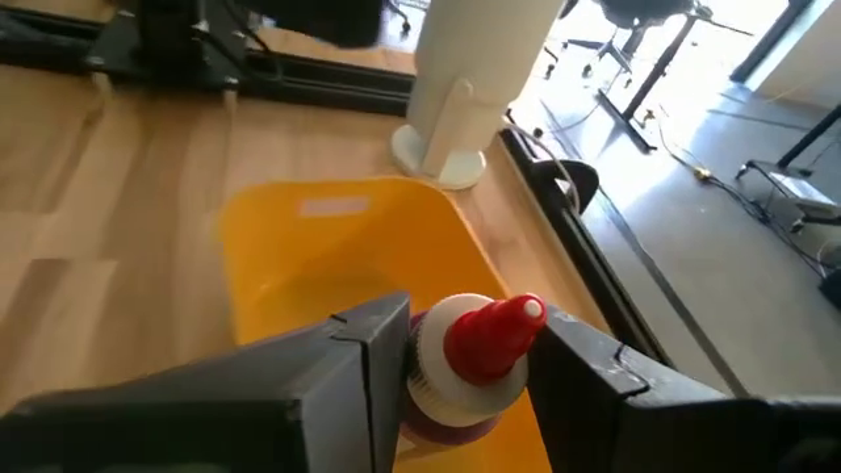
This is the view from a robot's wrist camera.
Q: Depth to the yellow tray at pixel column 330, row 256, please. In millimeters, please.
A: About 298 millimeters.
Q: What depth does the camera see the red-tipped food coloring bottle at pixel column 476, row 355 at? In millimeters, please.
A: About 82 millimeters.
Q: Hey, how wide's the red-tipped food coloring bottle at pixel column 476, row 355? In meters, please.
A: About 0.025 meters.
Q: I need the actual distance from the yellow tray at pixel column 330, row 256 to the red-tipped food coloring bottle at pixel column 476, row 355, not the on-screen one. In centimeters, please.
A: About 23.0 centimeters.
